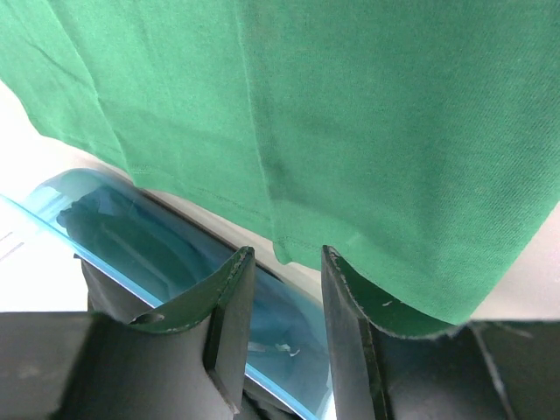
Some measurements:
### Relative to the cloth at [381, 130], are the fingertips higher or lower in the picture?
Lower.

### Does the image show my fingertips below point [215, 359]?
No.

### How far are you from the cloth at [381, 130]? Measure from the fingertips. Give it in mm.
65 millimetres.

